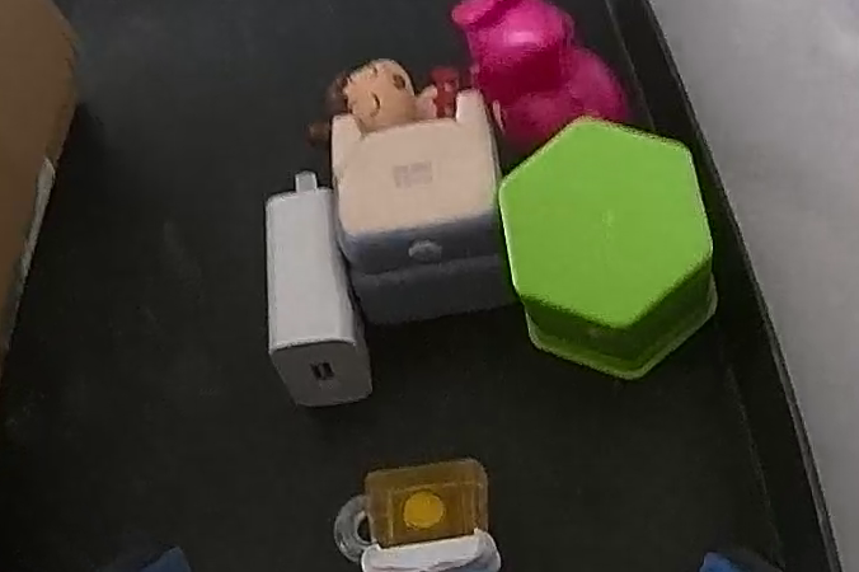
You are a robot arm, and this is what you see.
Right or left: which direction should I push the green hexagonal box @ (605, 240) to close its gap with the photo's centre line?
left
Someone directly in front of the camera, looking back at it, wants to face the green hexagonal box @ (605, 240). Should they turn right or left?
left
